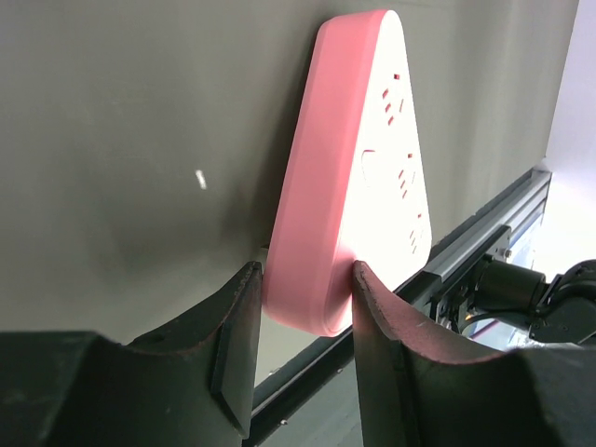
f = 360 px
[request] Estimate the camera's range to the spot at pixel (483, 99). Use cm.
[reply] 31.6 cm.
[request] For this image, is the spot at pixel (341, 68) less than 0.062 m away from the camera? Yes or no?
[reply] No.
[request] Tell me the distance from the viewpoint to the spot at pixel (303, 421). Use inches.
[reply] 9.2 in.
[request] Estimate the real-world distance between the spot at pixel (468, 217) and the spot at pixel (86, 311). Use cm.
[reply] 34.6 cm.
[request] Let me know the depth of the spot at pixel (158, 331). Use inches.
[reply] 3.1 in.
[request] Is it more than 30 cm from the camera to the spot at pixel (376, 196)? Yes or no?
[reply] No.
